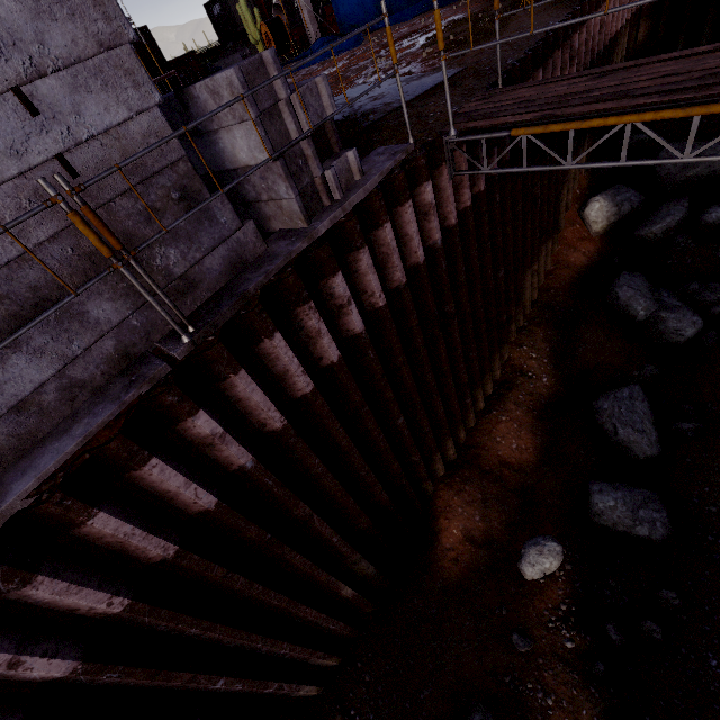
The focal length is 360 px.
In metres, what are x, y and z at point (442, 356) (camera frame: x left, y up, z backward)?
(-1.49, 0.07, -6.47)

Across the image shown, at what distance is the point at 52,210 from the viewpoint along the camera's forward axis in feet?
8.48

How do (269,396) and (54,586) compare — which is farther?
(269,396)

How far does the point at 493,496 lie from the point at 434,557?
70.4 inches

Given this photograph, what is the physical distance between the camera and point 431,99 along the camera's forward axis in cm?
613

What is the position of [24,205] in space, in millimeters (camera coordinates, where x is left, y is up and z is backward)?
(2305, 1062, -2471)

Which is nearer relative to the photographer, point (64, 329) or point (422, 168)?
point (64, 329)

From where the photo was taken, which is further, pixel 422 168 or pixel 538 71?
pixel 538 71

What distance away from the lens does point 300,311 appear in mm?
3730

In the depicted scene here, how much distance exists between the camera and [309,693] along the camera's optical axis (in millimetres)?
6027

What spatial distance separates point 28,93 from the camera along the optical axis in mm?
2348

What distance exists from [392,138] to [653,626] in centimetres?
890

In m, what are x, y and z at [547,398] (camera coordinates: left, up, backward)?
(-4.59, -0.95, -8.83)

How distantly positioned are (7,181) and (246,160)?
198 centimetres

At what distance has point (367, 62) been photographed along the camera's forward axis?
36.9ft

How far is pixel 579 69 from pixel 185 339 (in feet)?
33.2

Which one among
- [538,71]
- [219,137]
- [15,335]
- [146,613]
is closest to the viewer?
[15,335]

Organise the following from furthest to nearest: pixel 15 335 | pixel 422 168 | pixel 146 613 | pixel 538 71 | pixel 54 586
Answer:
pixel 538 71
pixel 422 168
pixel 146 613
pixel 54 586
pixel 15 335

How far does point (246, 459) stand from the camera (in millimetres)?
3645

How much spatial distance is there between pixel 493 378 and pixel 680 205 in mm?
6288

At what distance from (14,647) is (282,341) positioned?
2958 mm

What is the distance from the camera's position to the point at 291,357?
374 cm

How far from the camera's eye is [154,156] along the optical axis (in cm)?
297
